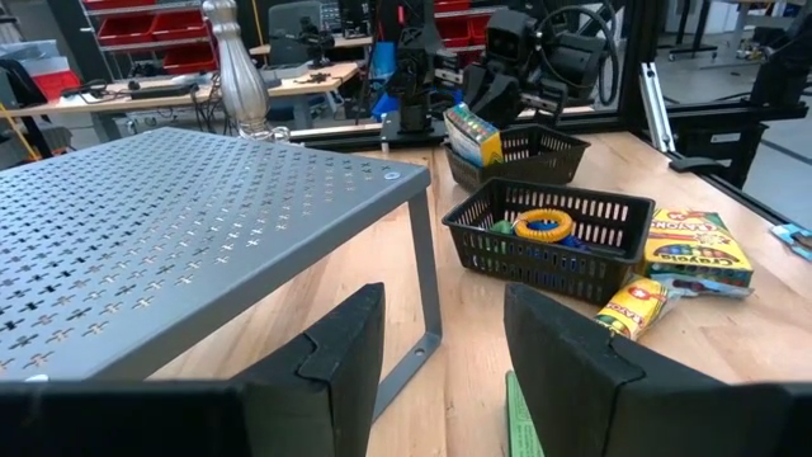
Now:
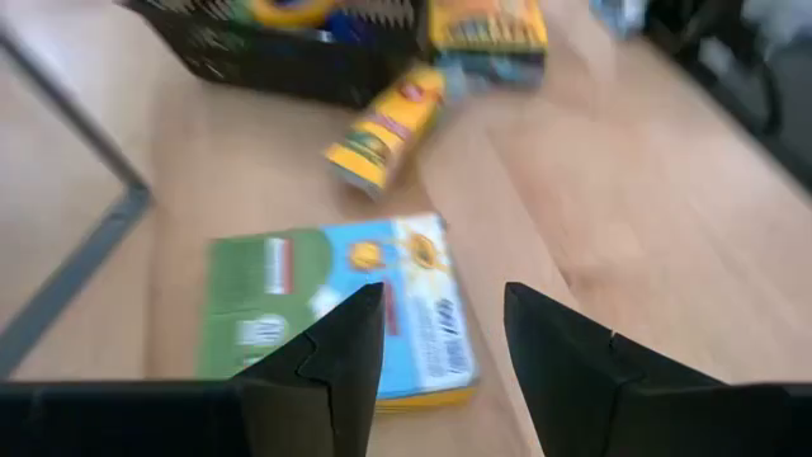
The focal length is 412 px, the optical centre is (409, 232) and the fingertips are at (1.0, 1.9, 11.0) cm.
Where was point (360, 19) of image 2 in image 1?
[584, 240]
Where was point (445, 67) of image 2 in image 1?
[660, 281]
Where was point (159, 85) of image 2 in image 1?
[437, 268]
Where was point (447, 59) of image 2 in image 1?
[660, 275]
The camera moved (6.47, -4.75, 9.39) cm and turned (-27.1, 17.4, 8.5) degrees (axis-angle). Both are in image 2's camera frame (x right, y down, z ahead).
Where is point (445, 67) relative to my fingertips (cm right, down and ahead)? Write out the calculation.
Match in image 1: (660, 281)
Lens distortion: small
Corrected for the turn = (660, 281) rotated by (27.1, -17.4, -8.5) degrees = (512, 57)
Disparity in x = 512 − 445 = 67 px
Pixels from centre = 512 − 409 = 103 px
Depth = (focal length × move right − pixels from centre × move ahead) / disparity = (412 × 6.47 − 103 × 9.39) / 67 = (2665.64 − 967.17) / 67 = 1698.47 / 67 = 25.4 cm
Right of the camera = (x − centre x) × depth / focal length = (445 − 409) × 25.4 / 412 = 2.2 cm
Down from the camera = (y − centre y) × depth / focal length = (67 − 232) × 25.4 / 412 = -10.2 cm
Offset = (right, down, depth) − fingertips = (2.2, -10.2, 25.4) − (1.0, 1.9, 11.0) = (1.2, -12.1, 14.4) cm
Would closing now pinch that exact spot? no
